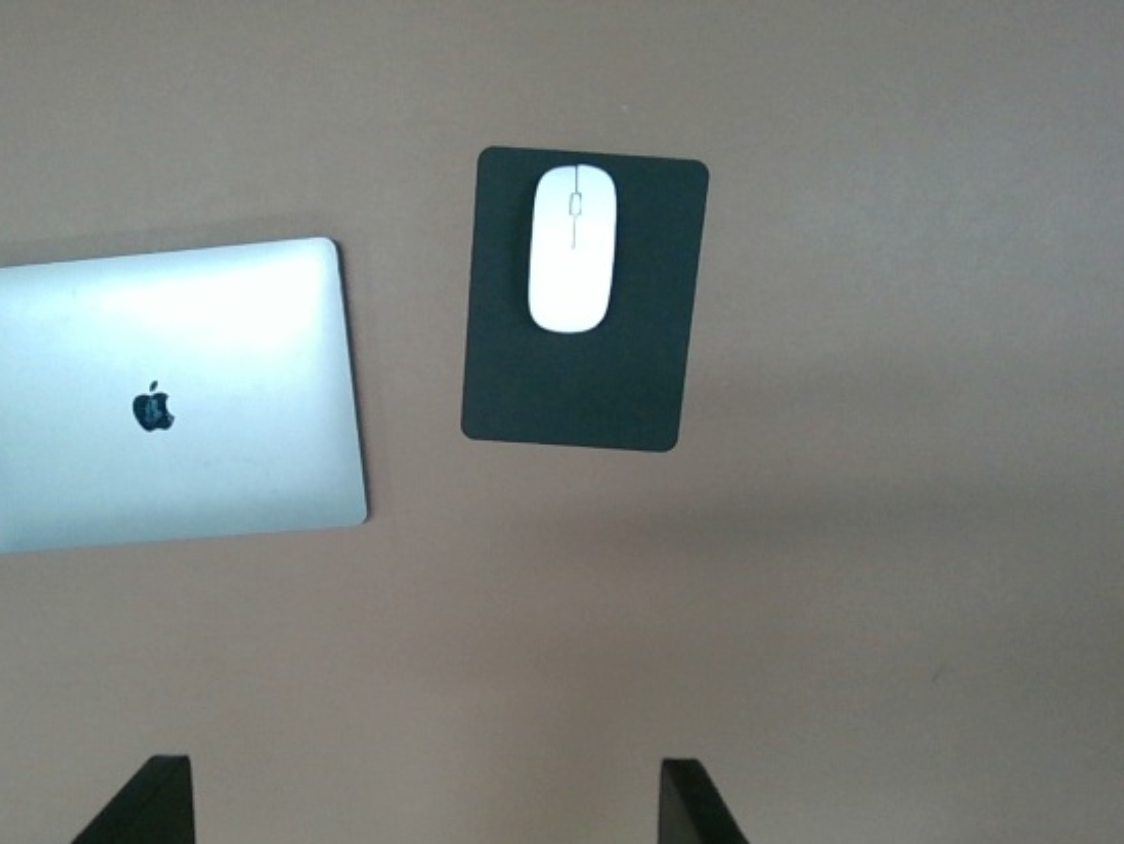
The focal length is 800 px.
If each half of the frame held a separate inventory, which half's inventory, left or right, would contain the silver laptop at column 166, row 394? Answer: left
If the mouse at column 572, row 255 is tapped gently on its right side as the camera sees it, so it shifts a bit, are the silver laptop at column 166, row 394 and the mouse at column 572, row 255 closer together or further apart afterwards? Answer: closer together
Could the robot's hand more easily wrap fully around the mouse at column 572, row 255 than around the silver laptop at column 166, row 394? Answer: yes
